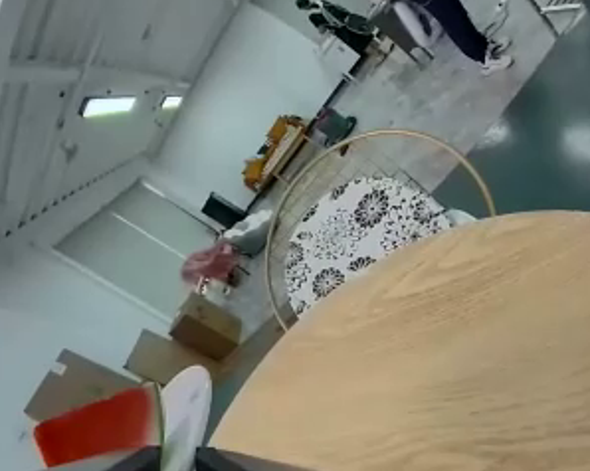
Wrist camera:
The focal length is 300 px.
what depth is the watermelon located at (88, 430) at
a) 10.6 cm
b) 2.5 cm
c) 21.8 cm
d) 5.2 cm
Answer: a)
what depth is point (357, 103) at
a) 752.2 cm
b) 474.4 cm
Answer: b)
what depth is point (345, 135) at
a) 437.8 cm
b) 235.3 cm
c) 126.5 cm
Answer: a)
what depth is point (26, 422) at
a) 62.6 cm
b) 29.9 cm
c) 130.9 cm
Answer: c)
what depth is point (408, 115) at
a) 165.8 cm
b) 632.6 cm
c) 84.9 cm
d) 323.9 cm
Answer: d)
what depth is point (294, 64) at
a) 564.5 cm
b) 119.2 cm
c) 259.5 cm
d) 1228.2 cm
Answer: a)
